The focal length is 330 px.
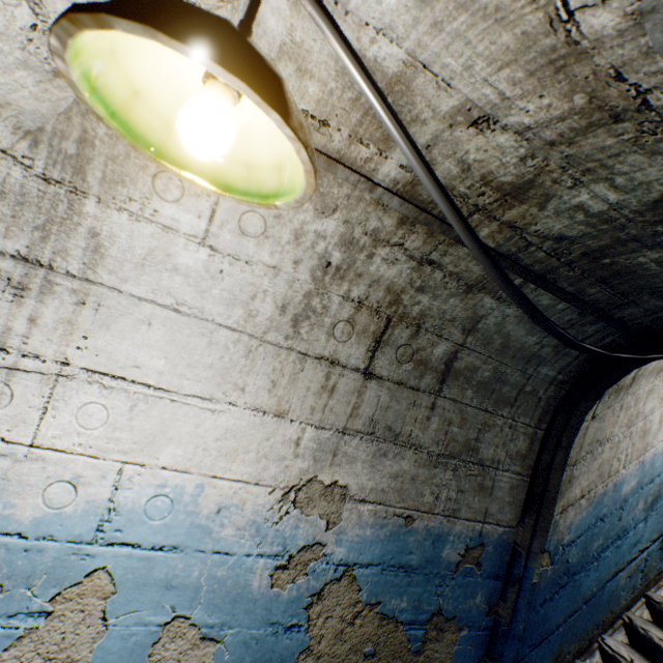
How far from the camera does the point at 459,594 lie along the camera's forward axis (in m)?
2.05

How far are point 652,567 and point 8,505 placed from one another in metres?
4.42

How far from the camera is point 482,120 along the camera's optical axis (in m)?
0.99

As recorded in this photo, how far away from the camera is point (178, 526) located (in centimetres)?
148

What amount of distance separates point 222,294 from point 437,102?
1073 mm

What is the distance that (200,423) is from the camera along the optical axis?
4.91 ft

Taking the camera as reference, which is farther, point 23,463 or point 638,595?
point 638,595

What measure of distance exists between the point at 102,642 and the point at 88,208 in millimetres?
1769

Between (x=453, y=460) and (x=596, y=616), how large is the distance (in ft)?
6.48

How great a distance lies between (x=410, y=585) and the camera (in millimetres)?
1925

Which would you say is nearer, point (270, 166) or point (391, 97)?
point (270, 166)

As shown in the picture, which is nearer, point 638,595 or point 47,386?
point 47,386

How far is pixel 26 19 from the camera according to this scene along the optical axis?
0.82 m

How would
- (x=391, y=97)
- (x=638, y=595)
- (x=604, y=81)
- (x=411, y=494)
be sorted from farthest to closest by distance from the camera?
(x=638, y=595), (x=411, y=494), (x=391, y=97), (x=604, y=81)

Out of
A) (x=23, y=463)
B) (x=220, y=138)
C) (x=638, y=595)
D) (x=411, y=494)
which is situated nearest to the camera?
(x=220, y=138)

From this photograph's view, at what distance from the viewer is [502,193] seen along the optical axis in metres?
1.24

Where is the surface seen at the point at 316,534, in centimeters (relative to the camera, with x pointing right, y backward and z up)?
(-8, -171, -104)

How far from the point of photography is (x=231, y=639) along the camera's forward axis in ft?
5.15

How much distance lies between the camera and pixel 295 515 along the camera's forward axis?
1.67 metres

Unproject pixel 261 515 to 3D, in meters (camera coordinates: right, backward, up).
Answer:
(-0.34, -1.61, -0.89)

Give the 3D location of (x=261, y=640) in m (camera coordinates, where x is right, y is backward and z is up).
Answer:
(-0.34, -1.62, -1.51)

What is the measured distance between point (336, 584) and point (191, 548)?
2.61 ft

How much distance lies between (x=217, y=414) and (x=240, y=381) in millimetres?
181
